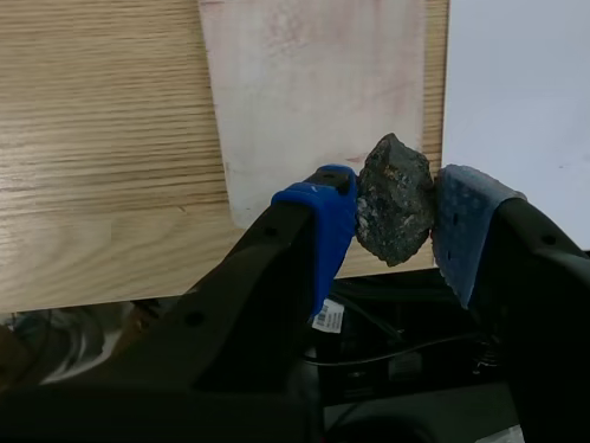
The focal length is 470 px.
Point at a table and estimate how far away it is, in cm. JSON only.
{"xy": [79, 65], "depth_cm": 13.0}
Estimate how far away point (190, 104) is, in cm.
13.9
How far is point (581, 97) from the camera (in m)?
0.159
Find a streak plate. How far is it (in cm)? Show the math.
Pixel: (316, 43)
Endpoints: (207, 57), (423, 57)
Apparent span = 423 − 207 = 216 px
Physical span ≈ 6.0 cm
Depth = focal length × physical span ÷ apparent span = 470 × 6.0 ÷ 216 = 13.1 cm
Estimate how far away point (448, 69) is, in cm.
14.8
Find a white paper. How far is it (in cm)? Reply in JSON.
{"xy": [575, 43], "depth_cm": 15.1}
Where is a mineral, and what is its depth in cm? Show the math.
Pixel: (394, 196)
Endpoints: (395, 135), (395, 265)
Apparent span = 265 − 135 = 130 px
Physical span ≈ 3.8 cm
Depth = focal length × physical span ÷ apparent span = 470 × 3.8 ÷ 130 = 13.7 cm
